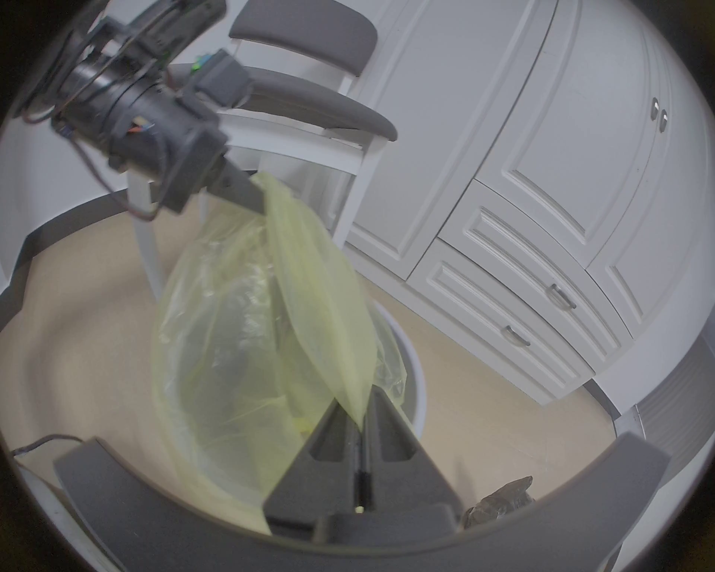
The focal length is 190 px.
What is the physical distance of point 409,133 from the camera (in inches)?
16.65

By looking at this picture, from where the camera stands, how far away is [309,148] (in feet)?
0.722

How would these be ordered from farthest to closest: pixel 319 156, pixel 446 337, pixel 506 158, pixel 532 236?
pixel 446 337 > pixel 532 236 > pixel 506 158 > pixel 319 156

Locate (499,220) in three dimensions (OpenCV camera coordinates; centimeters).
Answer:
(35.8, -16.6, 40.7)

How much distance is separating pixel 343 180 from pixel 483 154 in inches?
16.11

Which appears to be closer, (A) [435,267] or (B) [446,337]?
(A) [435,267]

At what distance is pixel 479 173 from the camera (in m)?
0.387

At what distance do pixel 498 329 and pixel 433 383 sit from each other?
0.274 meters

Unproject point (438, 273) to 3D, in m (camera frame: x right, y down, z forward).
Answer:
(0.241, -0.038, 0.554)

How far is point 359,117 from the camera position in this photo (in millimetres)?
193

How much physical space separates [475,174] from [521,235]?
192mm

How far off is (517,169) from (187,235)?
3.193 ft

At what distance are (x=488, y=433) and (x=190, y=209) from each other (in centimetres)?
129.2

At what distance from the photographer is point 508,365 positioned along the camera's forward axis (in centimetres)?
54.5

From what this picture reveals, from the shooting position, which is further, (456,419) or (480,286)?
(480,286)

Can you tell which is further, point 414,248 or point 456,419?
point 414,248

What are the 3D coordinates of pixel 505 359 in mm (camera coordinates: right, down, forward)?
(511, 254, 546)

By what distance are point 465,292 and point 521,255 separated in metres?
0.191

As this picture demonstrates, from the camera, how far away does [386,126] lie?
0.213 meters

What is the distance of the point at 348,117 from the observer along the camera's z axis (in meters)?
0.190

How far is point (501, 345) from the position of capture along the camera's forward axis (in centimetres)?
53.0

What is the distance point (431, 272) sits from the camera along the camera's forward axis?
1.848ft

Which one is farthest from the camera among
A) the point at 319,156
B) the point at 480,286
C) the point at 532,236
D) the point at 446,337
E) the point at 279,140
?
the point at 446,337
